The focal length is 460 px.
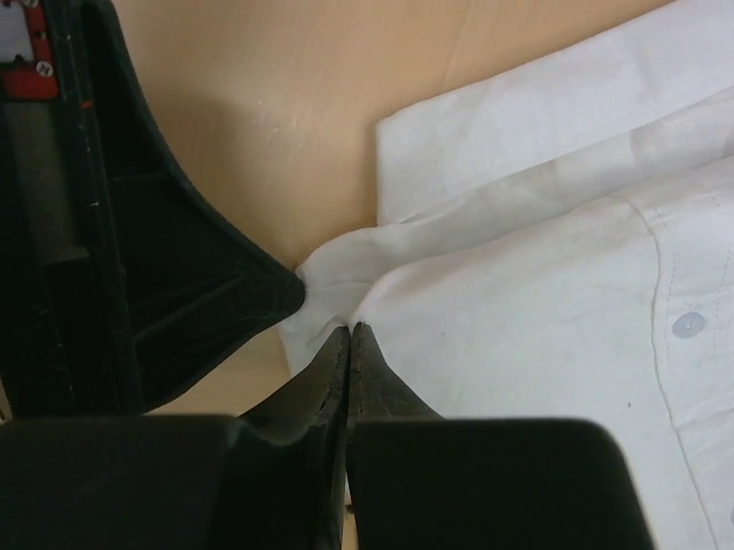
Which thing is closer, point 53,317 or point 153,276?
point 53,317

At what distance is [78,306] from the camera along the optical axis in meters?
0.087

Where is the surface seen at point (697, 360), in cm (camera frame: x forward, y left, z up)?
(19.4, -14.1, -3.7)

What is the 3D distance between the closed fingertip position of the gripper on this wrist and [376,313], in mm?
23

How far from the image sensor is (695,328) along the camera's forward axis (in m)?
0.188

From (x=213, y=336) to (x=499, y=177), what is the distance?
0.116 m

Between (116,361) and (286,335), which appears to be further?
(286,335)

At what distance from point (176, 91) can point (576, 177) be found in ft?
0.512

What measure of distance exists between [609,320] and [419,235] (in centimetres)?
8.7

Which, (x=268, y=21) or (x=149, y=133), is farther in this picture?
(x=268, y=21)

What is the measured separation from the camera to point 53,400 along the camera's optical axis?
90mm

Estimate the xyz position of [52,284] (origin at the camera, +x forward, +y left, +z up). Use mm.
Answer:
(83, 59, -2)

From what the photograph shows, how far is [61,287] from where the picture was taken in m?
0.084

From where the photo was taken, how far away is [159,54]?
16.2 cm

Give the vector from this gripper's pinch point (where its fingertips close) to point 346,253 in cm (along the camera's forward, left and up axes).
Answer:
(2.7, 0.5, 2.8)

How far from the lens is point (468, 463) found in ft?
0.101

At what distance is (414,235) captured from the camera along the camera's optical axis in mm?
176

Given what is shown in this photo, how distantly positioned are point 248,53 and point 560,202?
0.437 feet

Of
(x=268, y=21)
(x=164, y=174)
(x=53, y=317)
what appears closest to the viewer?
(x=53, y=317)

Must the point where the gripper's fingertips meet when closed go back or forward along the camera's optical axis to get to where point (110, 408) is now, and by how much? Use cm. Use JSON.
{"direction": "back", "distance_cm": 5.1}

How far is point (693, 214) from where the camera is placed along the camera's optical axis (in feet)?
0.554

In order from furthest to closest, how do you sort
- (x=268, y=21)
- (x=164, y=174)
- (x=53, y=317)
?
(x=268, y=21)
(x=164, y=174)
(x=53, y=317)

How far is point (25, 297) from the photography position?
0.267ft

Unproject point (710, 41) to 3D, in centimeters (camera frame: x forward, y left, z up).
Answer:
(17.0, -12.8, 8.9)

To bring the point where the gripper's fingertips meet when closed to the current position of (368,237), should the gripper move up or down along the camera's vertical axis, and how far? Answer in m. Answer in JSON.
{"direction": "up", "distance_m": 0.034}

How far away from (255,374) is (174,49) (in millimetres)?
130

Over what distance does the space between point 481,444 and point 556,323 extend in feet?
0.540
